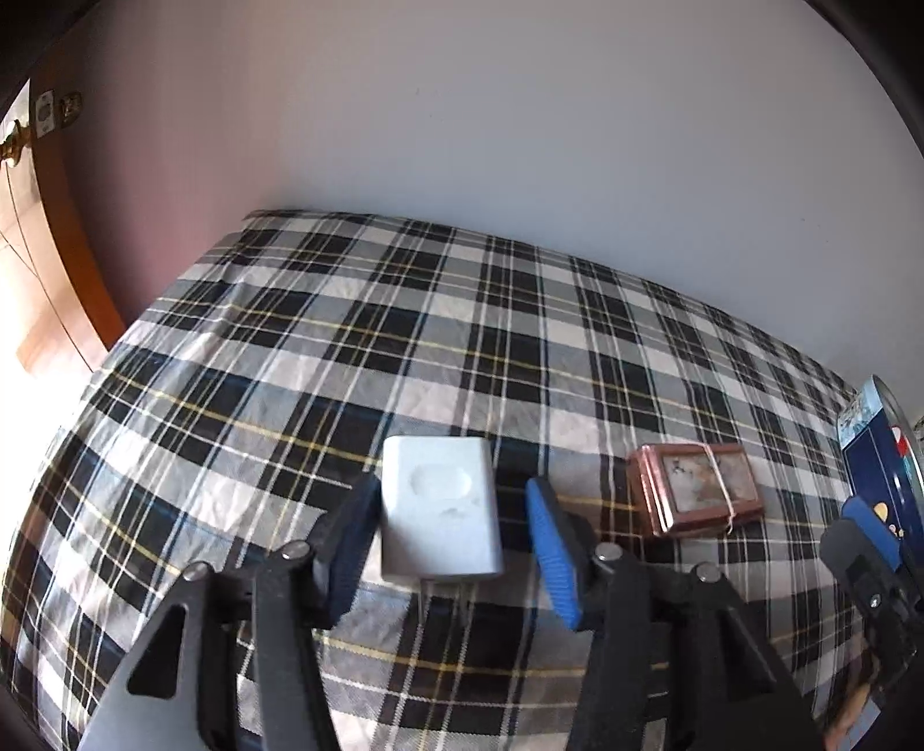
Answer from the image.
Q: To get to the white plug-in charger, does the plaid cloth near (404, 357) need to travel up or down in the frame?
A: down
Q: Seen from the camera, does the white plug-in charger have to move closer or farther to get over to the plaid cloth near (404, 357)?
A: farther
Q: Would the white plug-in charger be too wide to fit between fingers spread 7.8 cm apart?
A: no
